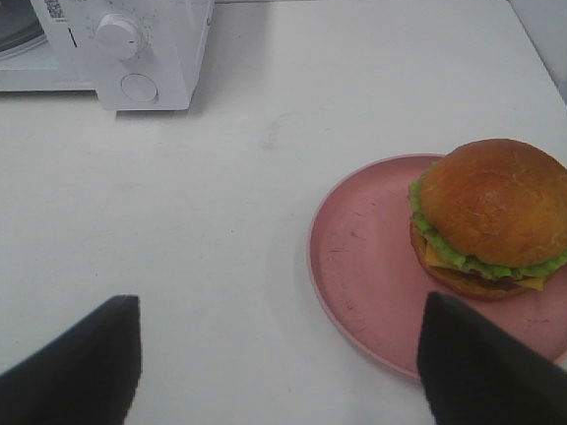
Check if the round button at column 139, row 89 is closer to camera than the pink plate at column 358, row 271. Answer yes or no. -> No
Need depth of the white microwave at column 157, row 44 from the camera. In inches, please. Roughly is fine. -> That's 18 inches.
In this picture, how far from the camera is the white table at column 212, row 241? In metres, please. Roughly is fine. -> Depth: 0.43 metres.
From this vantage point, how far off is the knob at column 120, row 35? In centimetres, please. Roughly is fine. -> The knob at column 120, row 35 sits about 43 centimetres away.
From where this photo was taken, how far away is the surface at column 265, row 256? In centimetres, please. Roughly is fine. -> Approximately 42 centimetres.
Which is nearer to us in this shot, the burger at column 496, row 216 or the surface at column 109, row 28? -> Going with the burger at column 496, row 216.
